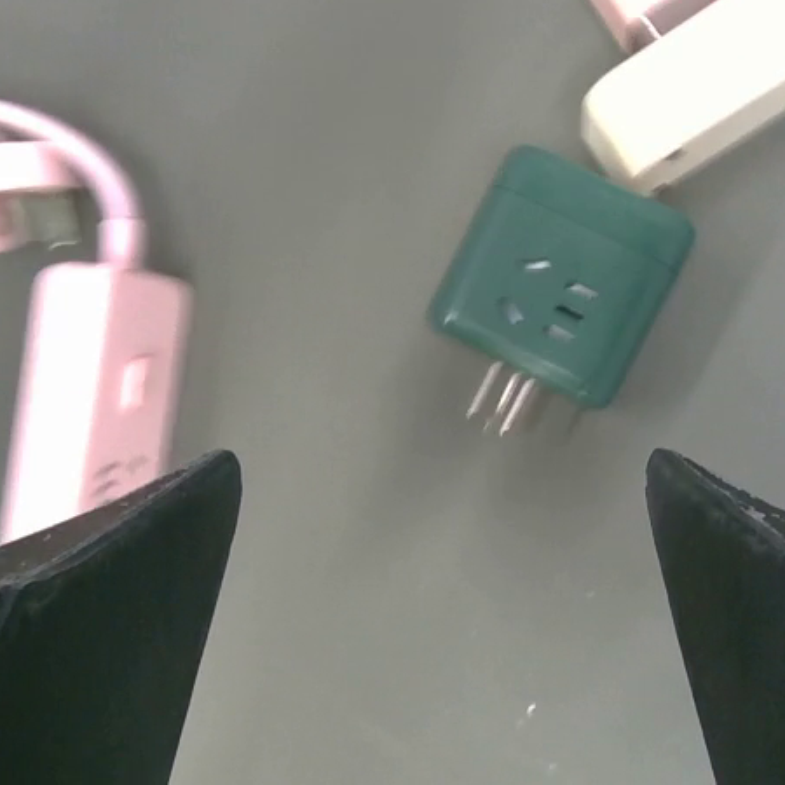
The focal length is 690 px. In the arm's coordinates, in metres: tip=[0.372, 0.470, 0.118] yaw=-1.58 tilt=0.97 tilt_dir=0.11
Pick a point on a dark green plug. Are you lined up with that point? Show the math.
Dark green plug: at (566, 269)
Spot straight below the gripper: (488, 451)
Offset right in the image ≈ 0.028 m
Offset up in the image ≈ 0.049 m
Image right, in the arm's axes = (cos(yaw), sin(yaw)) = (cos(-1.58), sin(-1.58)) = (-0.009, -1.000)
Image up, in the arm's axes = (-sin(yaw), cos(yaw)) = (1.000, -0.009)
Move = offset right × image right + offset up × image up = 0.028 × (-0.009, -1.000) + 0.049 × (1.000, -0.009) = (0.049, -0.028) m
Goal = tip + move = (0.372, 0.470) + (0.049, -0.028) = (0.421, 0.442) m
Length of the move = √(0.049² + (-0.028)²) = 0.056 m
Lined up (within 0.02 m)? 0.056 ≥ 0.02, so no
